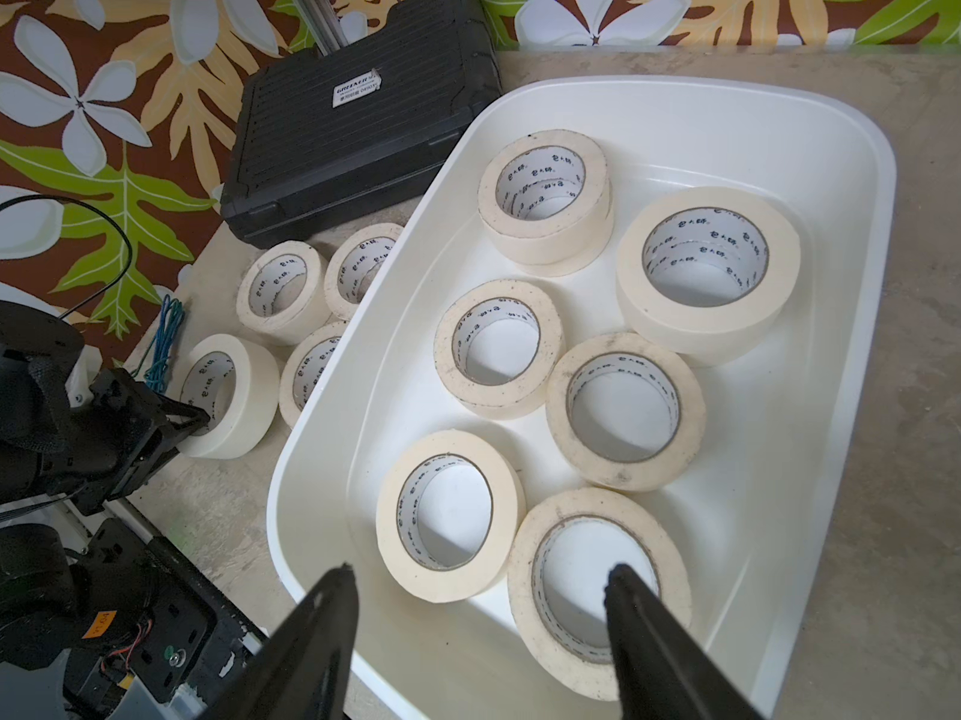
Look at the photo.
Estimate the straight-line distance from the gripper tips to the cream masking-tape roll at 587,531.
24.1cm
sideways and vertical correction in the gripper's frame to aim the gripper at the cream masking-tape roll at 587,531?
8.4cm to the right; 15.9cm down
